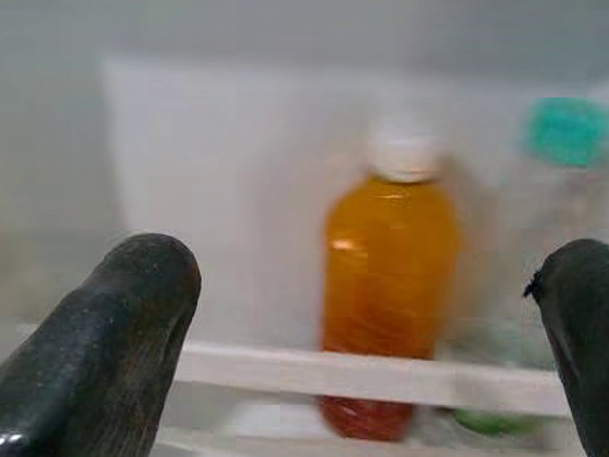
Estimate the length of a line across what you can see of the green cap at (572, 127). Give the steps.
True span ≈ 2.4 cm
Edge pixels: (569, 163), (575, 99)
Span in pixels = √((575 − 569)² + (163 − 99)²) = 64 px
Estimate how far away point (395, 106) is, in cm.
21.5
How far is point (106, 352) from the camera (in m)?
0.064
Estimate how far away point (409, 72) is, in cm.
20.6
